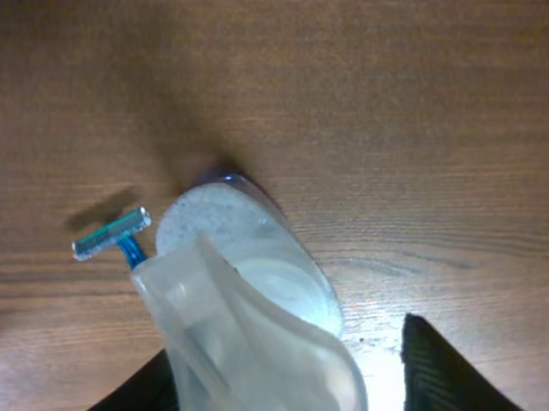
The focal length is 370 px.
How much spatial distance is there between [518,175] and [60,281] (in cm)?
29.8

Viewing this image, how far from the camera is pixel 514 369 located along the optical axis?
0.880 ft

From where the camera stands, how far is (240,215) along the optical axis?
13.9 centimetres

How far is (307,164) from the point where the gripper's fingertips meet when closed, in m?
0.14

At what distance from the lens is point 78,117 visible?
8.19 inches

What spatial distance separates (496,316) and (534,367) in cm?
5.8

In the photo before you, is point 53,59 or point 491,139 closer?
point 53,59

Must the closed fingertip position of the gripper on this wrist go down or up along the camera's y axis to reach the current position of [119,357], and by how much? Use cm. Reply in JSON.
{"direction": "down", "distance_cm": 6.0}

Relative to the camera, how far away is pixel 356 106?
0.729 ft

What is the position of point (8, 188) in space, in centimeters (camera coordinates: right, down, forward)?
(-14.6, -0.9, 21.1)

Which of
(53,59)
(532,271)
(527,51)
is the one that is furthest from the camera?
(532,271)

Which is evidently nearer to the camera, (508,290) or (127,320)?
(127,320)

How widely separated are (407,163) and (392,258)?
6.3 cm

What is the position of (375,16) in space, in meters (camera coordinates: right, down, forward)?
(0.060, -0.111, 0.214)

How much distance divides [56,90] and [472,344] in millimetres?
313

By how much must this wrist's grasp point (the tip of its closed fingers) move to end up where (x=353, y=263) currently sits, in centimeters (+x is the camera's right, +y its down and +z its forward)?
(4.7, 0.3, 14.5)

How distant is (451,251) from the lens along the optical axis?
0.805 ft

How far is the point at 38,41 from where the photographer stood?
200 mm

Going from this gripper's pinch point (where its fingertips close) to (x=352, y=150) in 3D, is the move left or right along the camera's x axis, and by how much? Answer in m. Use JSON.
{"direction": "right", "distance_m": 0.044}

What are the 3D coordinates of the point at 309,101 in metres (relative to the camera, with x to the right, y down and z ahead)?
(0.021, -0.062, 0.219)

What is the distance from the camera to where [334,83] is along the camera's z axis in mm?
218

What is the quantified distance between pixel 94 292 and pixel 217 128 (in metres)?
0.12

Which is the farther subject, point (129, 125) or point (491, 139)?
point (491, 139)

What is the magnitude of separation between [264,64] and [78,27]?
0.328 feet

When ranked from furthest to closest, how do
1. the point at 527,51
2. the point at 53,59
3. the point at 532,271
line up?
the point at 532,271 → the point at 527,51 → the point at 53,59

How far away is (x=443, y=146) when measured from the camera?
23.2 centimetres

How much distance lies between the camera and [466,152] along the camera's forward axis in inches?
9.22
